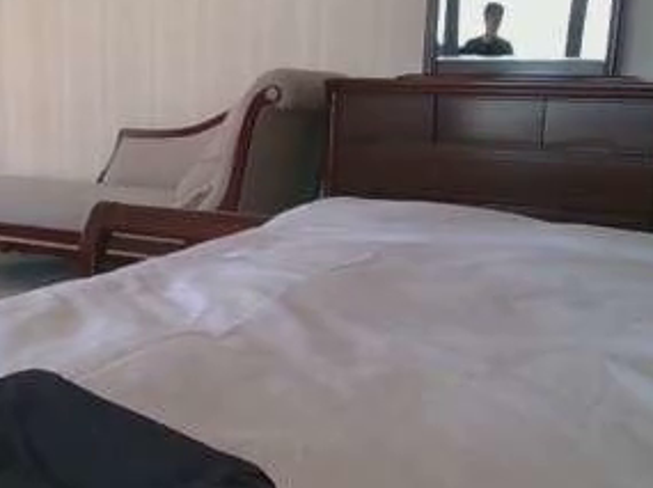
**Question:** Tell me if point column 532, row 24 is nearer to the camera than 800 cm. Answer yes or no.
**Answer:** Yes

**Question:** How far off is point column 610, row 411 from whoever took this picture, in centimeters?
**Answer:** 63.3 cm

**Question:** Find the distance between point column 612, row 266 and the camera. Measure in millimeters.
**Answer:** 1130 mm

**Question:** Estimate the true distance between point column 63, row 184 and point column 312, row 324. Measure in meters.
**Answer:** 3.358 m

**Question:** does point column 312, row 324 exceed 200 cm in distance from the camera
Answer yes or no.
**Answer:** No

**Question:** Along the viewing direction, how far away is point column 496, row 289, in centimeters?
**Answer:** 98.4 cm

